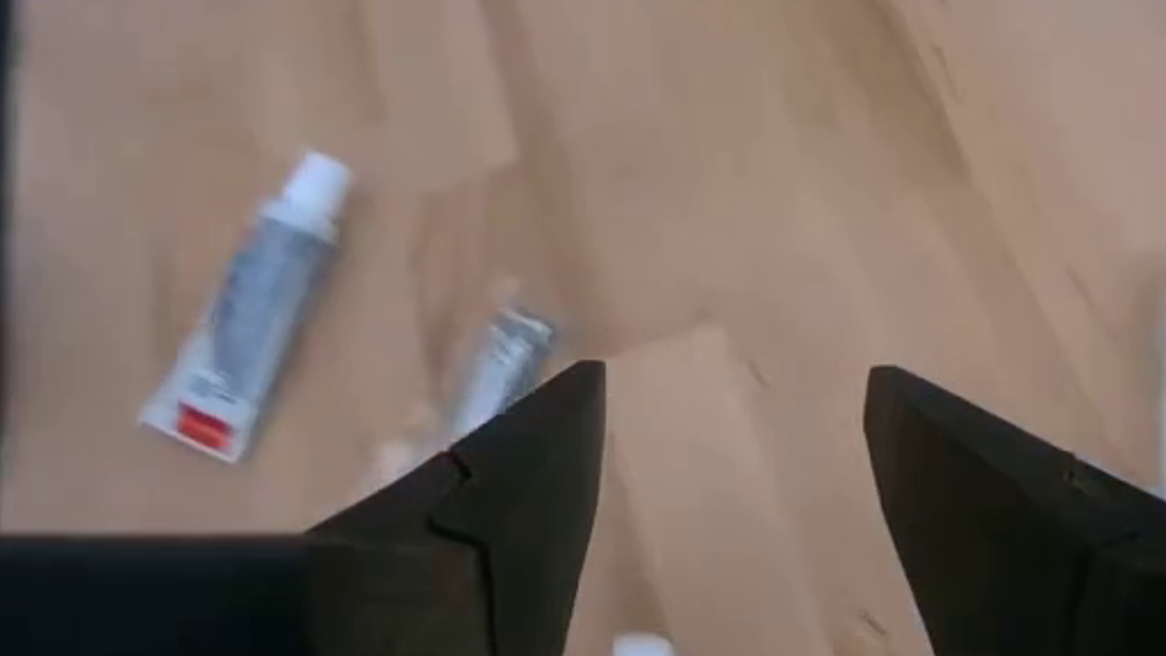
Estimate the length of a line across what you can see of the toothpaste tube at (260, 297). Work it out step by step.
Actual size ≈ 10.1 cm
Edges: (188, 443), (331, 157)
Size in pixels = √((331 − 188)² + (443 − 157)²) = 320 px
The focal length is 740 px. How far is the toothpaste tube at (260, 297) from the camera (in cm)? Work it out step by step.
Distance from the camera = focal length × actual size ÷ size in pixels = 740 × 10.1 ÷ 320 = 23.4 cm
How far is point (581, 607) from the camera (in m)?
0.206
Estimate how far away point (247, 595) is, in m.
0.035
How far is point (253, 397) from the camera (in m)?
0.233
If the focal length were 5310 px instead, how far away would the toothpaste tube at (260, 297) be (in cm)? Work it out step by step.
Distance from the camera = focal length × actual size ÷ size in pixels = 5310 × 10.1 ÷ 320 = 167.6 cm
